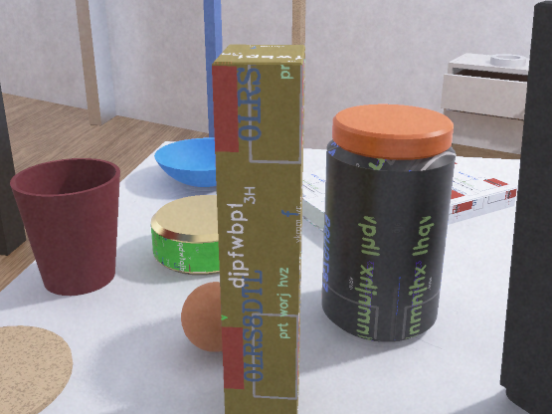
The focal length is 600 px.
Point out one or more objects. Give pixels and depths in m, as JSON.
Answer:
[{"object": "jar", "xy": [386, 219], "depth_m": 0.351}, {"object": "cup", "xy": [71, 221], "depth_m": 0.408}, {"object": "box", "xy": [260, 234], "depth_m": 0.268}]

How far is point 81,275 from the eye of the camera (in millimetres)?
433

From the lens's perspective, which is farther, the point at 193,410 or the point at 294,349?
the point at 193,410

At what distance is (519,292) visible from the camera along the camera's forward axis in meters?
0.309

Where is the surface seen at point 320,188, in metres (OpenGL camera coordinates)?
(0.043, 0.018, -0.578)

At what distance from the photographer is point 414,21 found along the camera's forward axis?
2.652 m

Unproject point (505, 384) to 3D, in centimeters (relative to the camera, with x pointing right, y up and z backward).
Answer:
(12.7, -9.8, -34.1)

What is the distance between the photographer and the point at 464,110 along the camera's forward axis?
1926mm

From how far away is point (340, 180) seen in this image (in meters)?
0.359

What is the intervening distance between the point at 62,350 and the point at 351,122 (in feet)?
0.747

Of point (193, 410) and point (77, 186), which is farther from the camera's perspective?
point (77, 186)

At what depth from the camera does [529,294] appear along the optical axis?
304 mm

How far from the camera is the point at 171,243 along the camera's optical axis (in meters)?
0.458

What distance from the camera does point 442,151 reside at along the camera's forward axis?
0.347 m

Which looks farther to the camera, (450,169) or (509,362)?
(450,169)

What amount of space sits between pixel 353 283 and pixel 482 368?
9.2 centimetres

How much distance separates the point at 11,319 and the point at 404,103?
2591 millimetres

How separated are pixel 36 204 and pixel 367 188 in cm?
22.1
